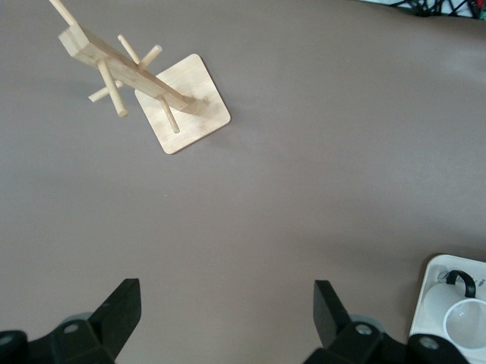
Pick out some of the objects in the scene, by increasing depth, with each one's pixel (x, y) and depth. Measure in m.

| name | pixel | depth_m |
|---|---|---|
| white tray | [437, 268] | 0.589 |
| white mug | [456, 310] | 0.590 |
| wooden mug rack | [182, 104] | 0.599 |

